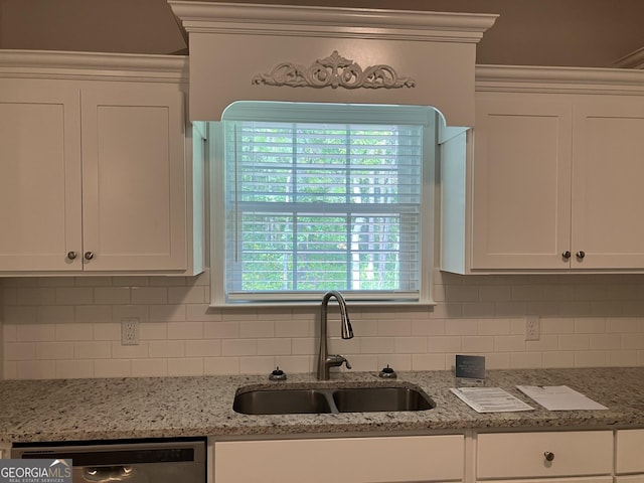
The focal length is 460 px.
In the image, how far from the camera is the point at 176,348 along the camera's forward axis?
218 cm

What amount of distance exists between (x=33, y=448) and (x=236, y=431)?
0.68m

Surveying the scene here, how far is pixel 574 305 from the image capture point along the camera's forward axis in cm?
235

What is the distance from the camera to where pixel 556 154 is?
1999 mm

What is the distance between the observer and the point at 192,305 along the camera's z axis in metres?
2.18

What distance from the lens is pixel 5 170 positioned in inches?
70.7

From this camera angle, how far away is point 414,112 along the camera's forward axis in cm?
229

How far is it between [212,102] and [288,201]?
0.65 metres

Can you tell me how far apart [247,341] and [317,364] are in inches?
14.0

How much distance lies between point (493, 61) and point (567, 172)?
72cm

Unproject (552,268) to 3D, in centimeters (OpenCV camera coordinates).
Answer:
(102, 12, 202)

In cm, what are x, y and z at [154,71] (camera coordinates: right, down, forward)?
(-68, -69, 186)

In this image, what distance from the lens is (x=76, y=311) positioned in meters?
2.13

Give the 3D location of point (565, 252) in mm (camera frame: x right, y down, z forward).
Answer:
(1066, 46, 2012)

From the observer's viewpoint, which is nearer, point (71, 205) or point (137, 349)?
point (71, 205)

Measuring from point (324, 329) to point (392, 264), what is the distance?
505 mm

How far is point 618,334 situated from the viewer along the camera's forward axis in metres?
2.37

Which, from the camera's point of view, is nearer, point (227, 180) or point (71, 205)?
point (71, 205)

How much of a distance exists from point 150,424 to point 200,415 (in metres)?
0.18

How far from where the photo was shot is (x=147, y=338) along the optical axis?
216 centimetres
